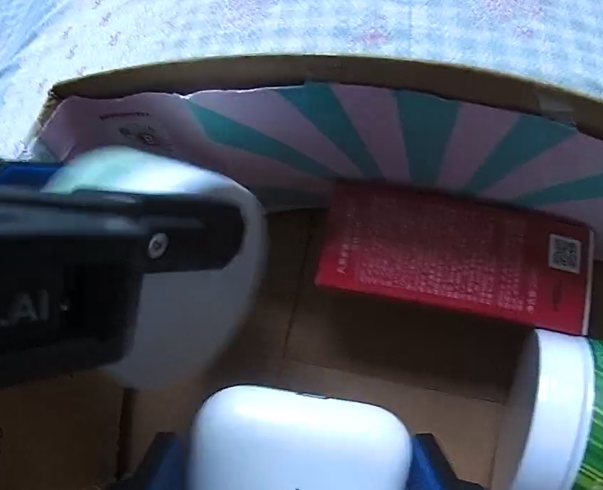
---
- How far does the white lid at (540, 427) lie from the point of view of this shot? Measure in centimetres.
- Approximately 10.1 cm.
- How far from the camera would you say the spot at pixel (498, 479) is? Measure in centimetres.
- Approximately 13.1 cm.
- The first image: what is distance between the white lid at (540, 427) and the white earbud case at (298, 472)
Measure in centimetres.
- Approximately 7.0 cm.
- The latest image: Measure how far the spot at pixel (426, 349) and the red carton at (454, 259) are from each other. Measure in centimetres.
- Approximately 4.6 cm.
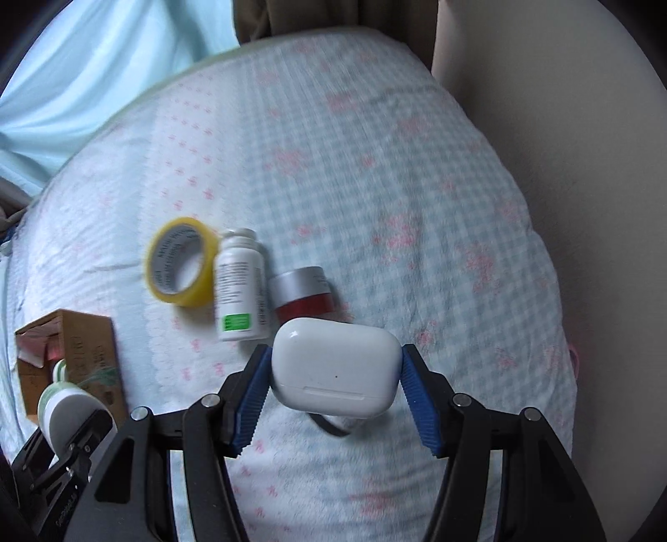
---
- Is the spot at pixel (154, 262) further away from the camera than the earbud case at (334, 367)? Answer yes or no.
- Yes.
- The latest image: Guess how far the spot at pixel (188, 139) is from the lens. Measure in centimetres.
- Approximately 29.8 cm.
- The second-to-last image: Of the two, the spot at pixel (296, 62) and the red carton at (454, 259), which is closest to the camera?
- The spot at pixel (296, 62).
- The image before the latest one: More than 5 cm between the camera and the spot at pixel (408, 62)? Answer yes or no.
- Yes.
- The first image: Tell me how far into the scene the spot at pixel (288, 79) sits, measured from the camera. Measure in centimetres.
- Approximately 12.2 cm.
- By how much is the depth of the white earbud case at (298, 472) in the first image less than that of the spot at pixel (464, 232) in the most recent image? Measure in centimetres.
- 15.4 cm.
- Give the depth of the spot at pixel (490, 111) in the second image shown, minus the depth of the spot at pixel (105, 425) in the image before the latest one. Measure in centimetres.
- 19.3 cm.
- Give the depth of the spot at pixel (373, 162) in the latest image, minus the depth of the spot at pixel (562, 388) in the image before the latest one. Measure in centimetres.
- 15.9 cm.
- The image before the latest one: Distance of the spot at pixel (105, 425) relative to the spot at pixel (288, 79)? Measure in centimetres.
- Approximately 16.4 cm.
